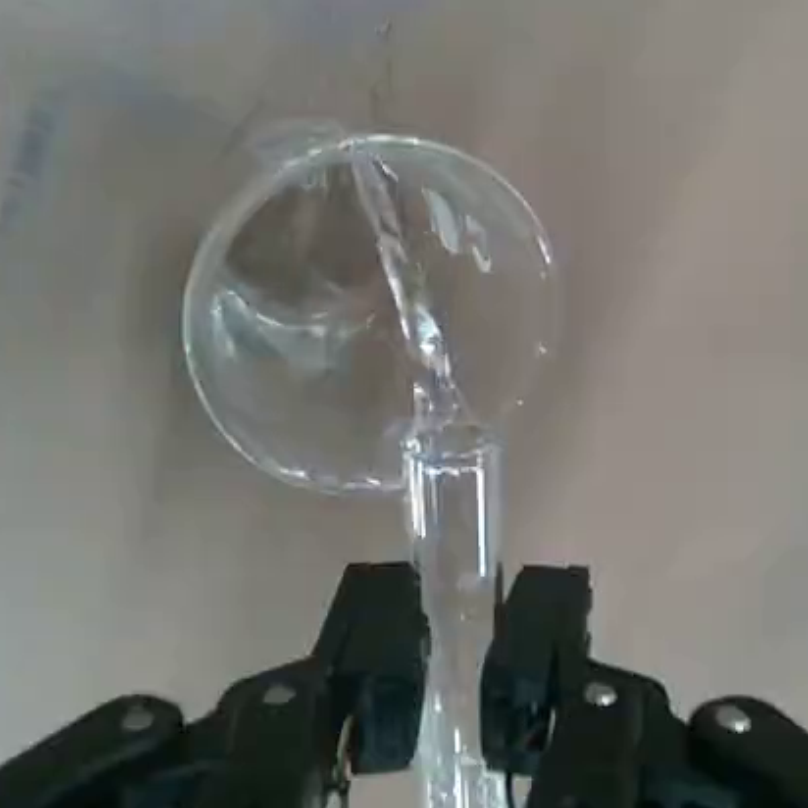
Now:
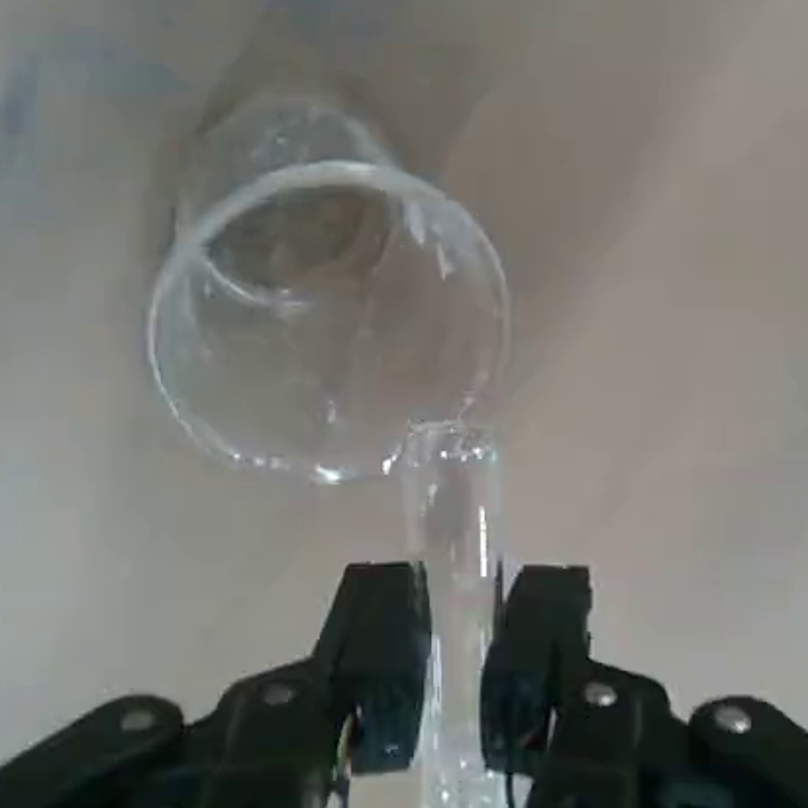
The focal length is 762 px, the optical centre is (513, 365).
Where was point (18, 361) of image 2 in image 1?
[39, 399]
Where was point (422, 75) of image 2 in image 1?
[448, 86]
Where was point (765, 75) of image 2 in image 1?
[788, 77]
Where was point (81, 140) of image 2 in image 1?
[104, 161]
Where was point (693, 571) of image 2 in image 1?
[747, 607]
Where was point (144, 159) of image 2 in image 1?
[168, 180]
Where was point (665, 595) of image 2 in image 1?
[720, 635]
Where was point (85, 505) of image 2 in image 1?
[108, 554]
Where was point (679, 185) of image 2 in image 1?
[710, 192]
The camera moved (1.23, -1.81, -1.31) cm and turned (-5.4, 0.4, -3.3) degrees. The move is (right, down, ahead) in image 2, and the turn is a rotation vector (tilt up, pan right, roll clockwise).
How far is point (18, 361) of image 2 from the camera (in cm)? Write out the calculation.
Match in image 1: (39, 399)
Lens distortion: small
Without the rotation = (39, 399) rotated by (5.4, -0.4, 3.3) degrees = (32, 299)
Parallax in y = 299 - 361 = -62 px
Pixels from centre = 299 - 365 = -66 px
Depth = (focal length · move down - pixels from centre · move ahead) / parallax = (762 · (-1.81) - (-66) · (-1.31)) / (-62) = (-1379.22 - 86.46) / (-62) = -1465.68 / (-62) = 23.6 cm
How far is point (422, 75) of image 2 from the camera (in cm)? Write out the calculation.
Match in image 1: (448, 86)
Lens distortion: small
Without the rotation = (448, 86) rotated by (5.4, -0.4, 3.3) degrees = (459, -2)
Parallax in y = -2 - 75 = -77 px
Pixels from centre = -2 - 365 = -367 px
Depth = (focal length · move down - pixels from centre · move ahead) / parallax = (762 · (-1.81) - (-367) · (-1.31)) / (-77) = (-1379.22 - 480.77) / (-77) = -1859.99 / (-77) = 24.2 cm
